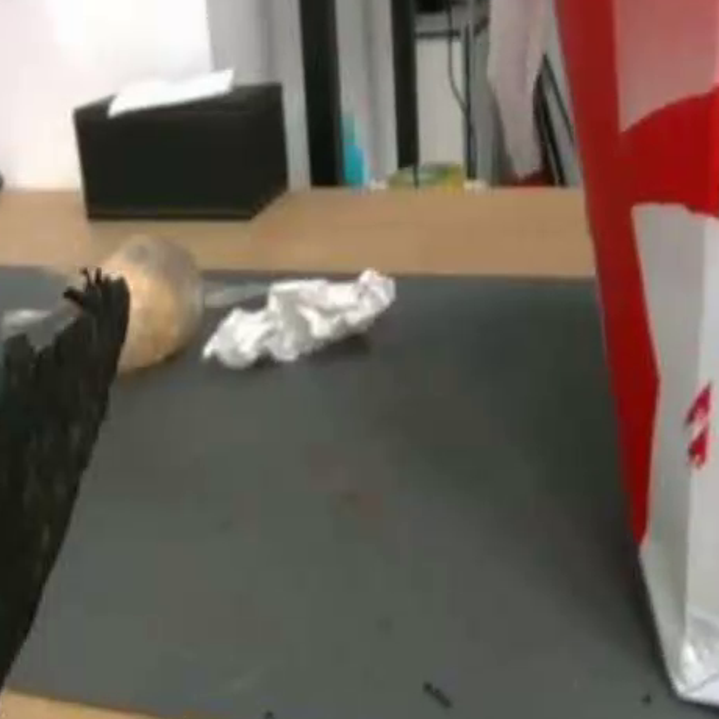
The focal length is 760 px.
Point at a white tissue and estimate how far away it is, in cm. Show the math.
Position in the image: (307, 314)
Endpoints: (203, 356), (388, 278)
Size in pixels = sqrt((388 - 203)^2 + (356 - 278)^2) = 201 px
Actual size: about 13.8 cm
Depth = focal length * actual size / size in pixels = 760 * 13.8 / 201 = 52.2 cm
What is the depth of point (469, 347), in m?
0.511
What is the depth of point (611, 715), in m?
0.276
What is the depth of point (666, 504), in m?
0.268
